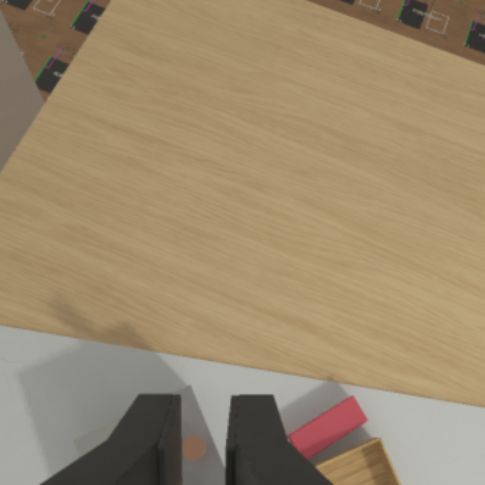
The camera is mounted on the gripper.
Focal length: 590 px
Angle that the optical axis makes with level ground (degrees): 71
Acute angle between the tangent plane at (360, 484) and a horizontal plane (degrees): 0
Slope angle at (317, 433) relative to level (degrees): 0
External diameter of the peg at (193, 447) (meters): 0.014
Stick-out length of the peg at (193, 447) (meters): 0.044
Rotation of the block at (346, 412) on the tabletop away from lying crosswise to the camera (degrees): 29
